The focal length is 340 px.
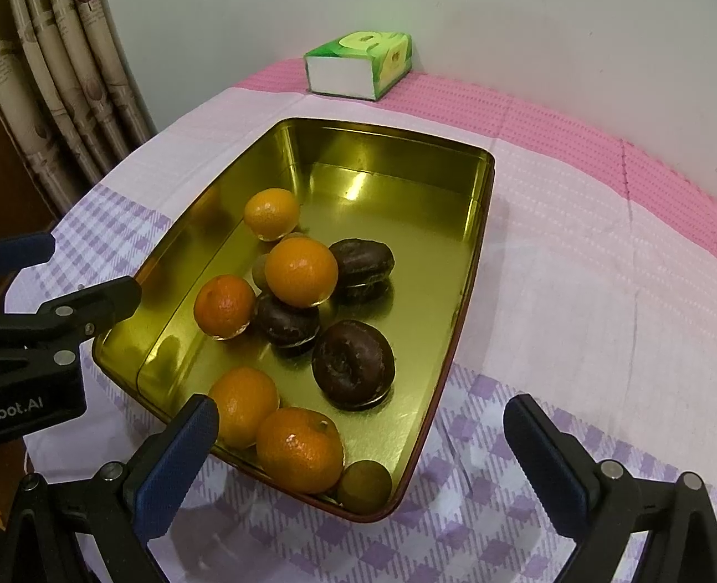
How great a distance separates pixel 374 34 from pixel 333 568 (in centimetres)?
53.2

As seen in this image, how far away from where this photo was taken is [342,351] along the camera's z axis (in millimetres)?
156

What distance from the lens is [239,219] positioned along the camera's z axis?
9.67 inches

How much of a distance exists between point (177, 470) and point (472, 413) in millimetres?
141

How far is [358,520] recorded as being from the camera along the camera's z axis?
99 mm

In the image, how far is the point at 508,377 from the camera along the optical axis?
171 mm

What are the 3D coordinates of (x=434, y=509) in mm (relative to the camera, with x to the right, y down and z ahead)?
(36, 104, 136)

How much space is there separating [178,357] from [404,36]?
17.97 inches

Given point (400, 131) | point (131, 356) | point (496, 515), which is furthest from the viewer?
point (400, 131)

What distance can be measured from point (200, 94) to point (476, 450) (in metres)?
0.878

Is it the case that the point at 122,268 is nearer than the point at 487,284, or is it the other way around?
the point at 487,284

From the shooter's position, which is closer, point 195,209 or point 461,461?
point 461,461

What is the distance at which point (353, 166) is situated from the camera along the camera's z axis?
26.9 cm

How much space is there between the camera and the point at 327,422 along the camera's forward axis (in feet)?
0.458

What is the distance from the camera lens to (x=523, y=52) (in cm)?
31.1

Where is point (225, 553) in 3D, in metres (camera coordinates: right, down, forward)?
(-0.068, 0.131, 0.125)

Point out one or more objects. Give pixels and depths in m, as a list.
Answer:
- gold metal tray (392,156): 0.247 m

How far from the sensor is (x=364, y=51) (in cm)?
31.8
